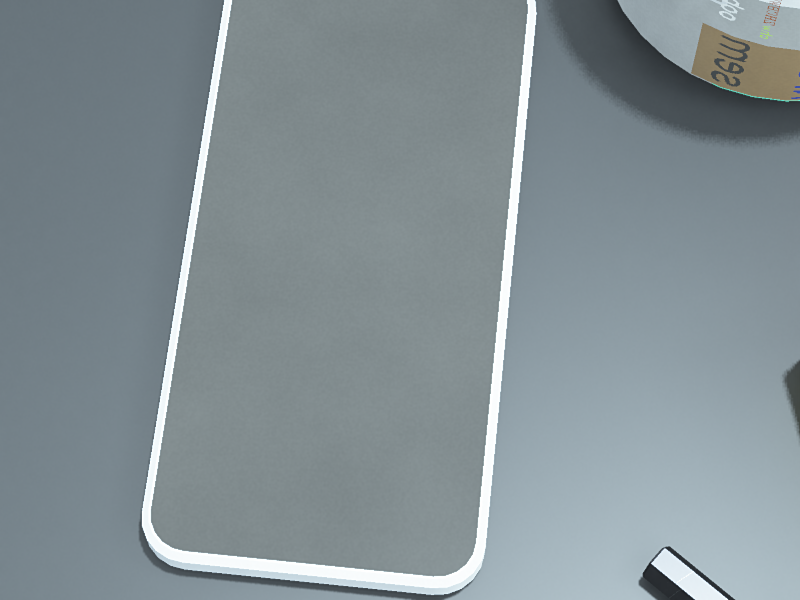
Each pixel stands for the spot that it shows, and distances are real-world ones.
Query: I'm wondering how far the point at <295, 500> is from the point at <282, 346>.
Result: 3.6 cm
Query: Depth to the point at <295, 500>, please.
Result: 47.8 cm
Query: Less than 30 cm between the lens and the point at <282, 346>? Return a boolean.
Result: false
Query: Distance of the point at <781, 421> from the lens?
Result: 49.4 cm
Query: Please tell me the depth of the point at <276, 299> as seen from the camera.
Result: 49.7 cm
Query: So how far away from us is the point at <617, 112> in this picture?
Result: 52.5 cm
